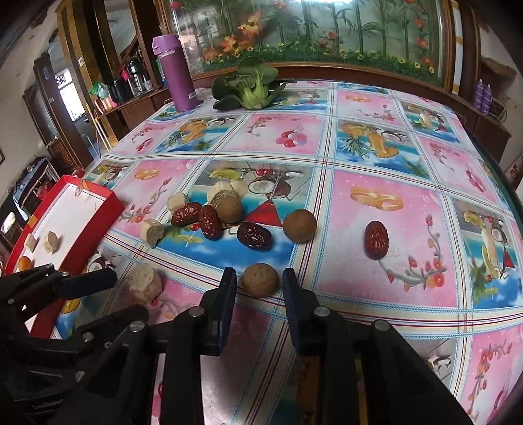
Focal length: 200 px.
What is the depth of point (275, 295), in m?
0.12
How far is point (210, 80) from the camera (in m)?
1.04
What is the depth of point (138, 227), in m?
0.18
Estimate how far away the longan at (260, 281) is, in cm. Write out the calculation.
Physical size ≈ 2.2 cm
Opposite edges: (259, 262), (261, 297)
Size in pixels = sqrt((261 - 259)^2 + (297 - 262)^2) = 35 px
Depth = focal length * physical size / size in pixels = 200 * 2.2 / 35 = 12.6 cm
